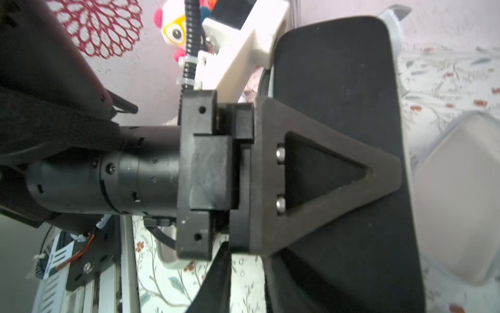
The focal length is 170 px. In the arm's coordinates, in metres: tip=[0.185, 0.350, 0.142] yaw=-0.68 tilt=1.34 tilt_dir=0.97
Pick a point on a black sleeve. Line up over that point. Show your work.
Black sleeve: pixel (338, 67)
Where the gripper would land: (284, 307)
Offset right in the picture ≈ 0.074 m
Offset up in the picture ≈ 0.080 m
Picture right, in the arm's axes = (cos(yaw), sin(yaw)) = (cos(-0.68), sin(-0.68)) = (0.778, -0.629)
Picture up, in the arm's axes = (-sin(yaw), cos(yaw)) = (0.629, 0.778)
Move = offset right × picture right + offset up × picture up = 0.074 × (0.778, -0.629) + 0.080 × (0.629, 0.778) = (0.108, 0.016) m
New position = tip + move = (0.185, 0.350) + (0.108, 0.016) = (0.293, 0.366) m
Distance to move = √(0.108² + 0.016²) = 0.109 m
Lined up before the move (within 0.02 m)? 0.109 ≥ 0.02, so no
